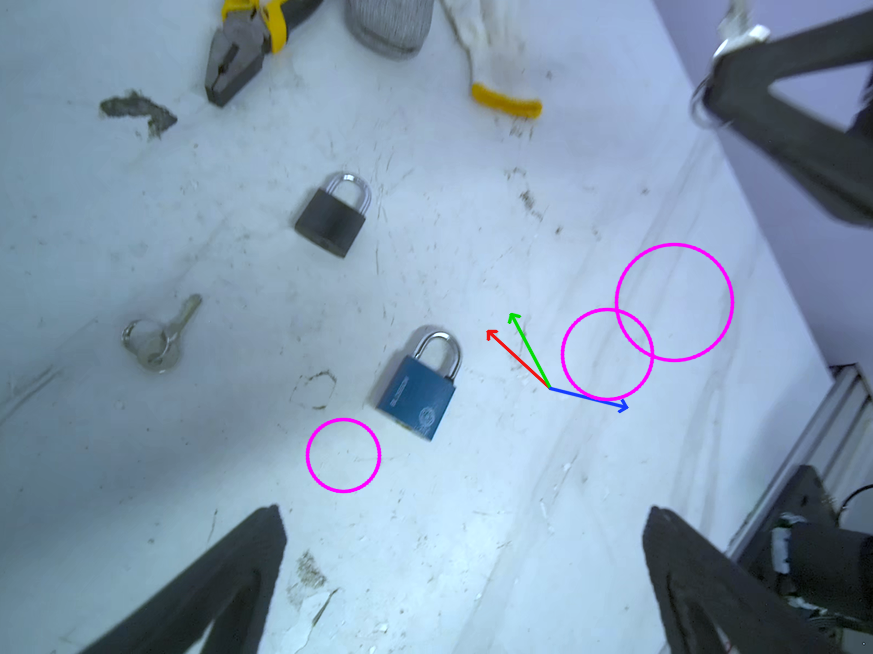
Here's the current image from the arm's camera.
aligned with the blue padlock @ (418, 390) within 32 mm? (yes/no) No.
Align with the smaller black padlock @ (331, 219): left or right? Left.
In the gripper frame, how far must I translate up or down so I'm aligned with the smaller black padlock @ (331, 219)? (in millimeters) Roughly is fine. 41 mm up.
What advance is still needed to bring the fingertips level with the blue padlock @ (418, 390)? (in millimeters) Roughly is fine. 116 mm.
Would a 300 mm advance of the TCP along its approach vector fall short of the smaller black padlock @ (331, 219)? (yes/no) No.
